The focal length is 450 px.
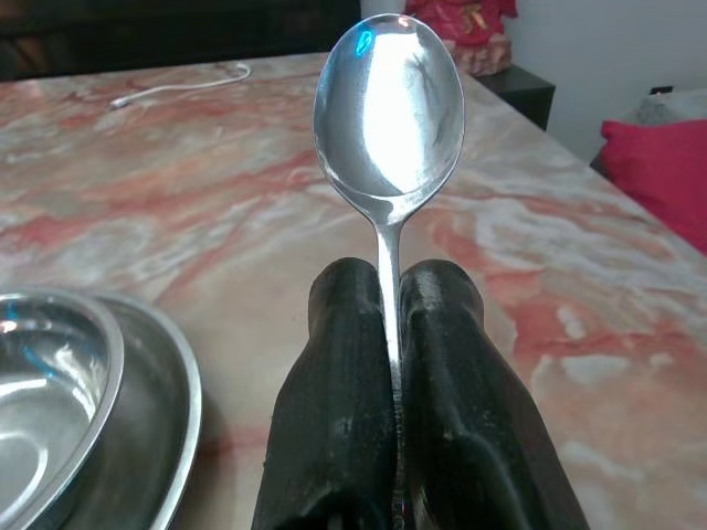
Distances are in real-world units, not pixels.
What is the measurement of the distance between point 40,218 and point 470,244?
35.4 centimetres

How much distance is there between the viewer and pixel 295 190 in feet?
1.281

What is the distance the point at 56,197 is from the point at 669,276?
0.492 m

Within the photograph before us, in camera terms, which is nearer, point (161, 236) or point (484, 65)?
point (161, 236)

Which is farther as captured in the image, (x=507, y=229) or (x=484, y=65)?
(x=484, y=65)

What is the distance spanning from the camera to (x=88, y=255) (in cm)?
32.9

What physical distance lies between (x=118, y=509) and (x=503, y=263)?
0.248 meters

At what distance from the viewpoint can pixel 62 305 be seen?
20.8cm

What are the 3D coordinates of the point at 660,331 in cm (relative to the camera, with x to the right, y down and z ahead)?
(17.0, 3.9, 24.4)

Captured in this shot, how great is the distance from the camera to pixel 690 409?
0.207m

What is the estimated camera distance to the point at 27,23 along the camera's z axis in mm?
1035

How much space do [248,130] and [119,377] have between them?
0.391 metres

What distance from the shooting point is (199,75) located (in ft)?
2.359

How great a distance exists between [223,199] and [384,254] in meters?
0.301

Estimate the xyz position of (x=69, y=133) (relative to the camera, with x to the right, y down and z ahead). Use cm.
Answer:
(-34.2, -15.5, 54.1)

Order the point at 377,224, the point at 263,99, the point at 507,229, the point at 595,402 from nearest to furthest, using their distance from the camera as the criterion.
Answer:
the point at 377,224 → the point at 595,402 → the point at 507,229 → the point at 263,99

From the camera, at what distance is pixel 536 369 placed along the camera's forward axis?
0.753ft

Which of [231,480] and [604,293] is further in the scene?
[604,293]

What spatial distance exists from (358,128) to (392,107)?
1.1cm

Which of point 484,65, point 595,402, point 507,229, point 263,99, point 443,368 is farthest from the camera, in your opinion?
point 484,65

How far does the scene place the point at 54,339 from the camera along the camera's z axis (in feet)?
0.698

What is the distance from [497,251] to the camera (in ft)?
1.014

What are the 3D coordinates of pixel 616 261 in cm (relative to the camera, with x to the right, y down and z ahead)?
(17.6, 0.0, 29.4)
